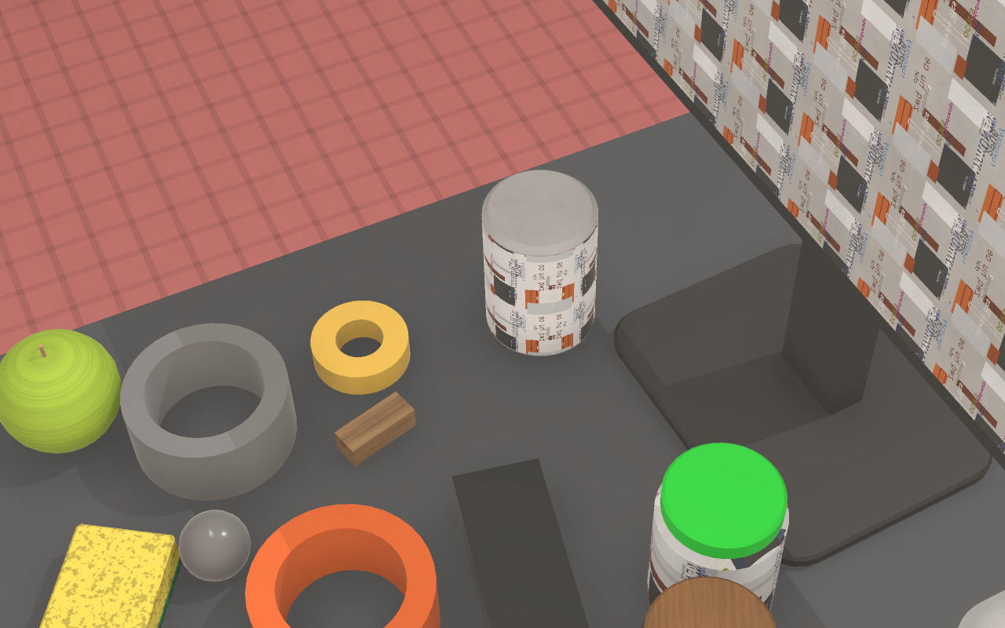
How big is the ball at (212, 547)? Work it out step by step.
Actual size ≈ 4.2 cm
Edge pixels: (189, 571), (240, 520)
Size in pixels = √((240 − 189)² + (571 − 520)²) = 72 px
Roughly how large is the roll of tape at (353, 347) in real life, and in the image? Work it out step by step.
Actual size ≈ 6.4 cm
Edge pixels: (311, 352), (408, 342)
Size in pixels = √((408 − 311)² + (352 − 342)²) = 98 px
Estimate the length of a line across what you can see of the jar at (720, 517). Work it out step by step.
Actual size ≈ 7.6 cm
Edge pixels: (715, 576), (728, 443)
Size in pixels = √((728 − 715)² + (576 − 443)²) = 134 px
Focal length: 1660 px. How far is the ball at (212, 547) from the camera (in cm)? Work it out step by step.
Distance from the camera = focal length × actual size ÷ size in pixels = 1660 × 4.2 ÷ 72 = 96.8 cm
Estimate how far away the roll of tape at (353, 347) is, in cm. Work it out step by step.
Distance from the camera = focal length × actual size ÷ size in pixels = 1660 × 6.4 ÷ 98 = 108.4 cm
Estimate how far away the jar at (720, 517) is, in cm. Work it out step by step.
Distance from the camera = focal length × actual size ÷ size in pixels = 1660 × 7.6 ÷ 134 = 94.1 cm
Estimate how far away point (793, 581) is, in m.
1.000
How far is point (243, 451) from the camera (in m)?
1.017
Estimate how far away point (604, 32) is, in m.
2.245
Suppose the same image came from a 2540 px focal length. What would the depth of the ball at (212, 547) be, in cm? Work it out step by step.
Distance from the camera = focal length × actual size ÷ size in pixels = 2540 × 4.2 ÷ 72 = 148.2 cm
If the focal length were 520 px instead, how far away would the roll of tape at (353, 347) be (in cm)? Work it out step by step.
Distance from the camera = focal length × actual size ÷ size in pixels = 520 × 6.4 ÷ 98 = 34.0 cm
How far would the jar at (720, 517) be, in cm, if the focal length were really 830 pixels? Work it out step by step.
Distance from the camera = focal length × actual size ÷ size in pixels = 830 × 7.6 ÷ 134 = 47.1 cm
